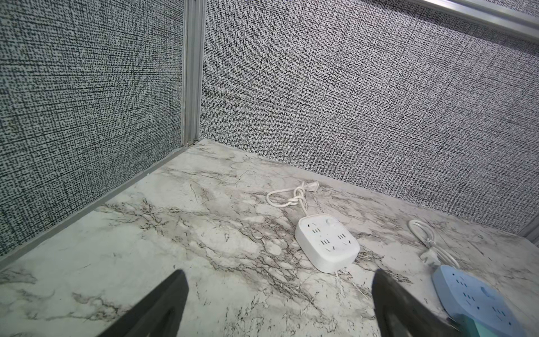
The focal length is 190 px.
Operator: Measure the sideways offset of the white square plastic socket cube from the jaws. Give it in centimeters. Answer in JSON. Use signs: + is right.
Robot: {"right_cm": 9.1}
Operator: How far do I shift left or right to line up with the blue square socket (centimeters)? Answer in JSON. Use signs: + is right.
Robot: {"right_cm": 31.1}
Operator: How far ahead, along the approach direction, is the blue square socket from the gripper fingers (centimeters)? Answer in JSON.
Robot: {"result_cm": 12.4}
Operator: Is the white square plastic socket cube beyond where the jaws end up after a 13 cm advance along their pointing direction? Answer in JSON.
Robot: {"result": true}
